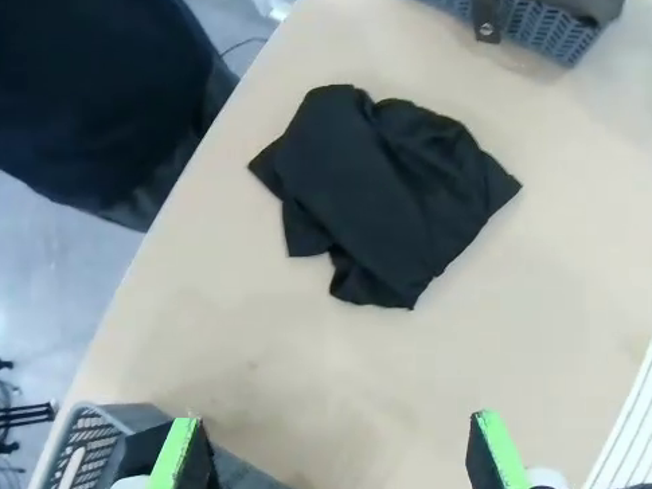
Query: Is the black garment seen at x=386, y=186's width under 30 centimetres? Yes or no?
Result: Yes
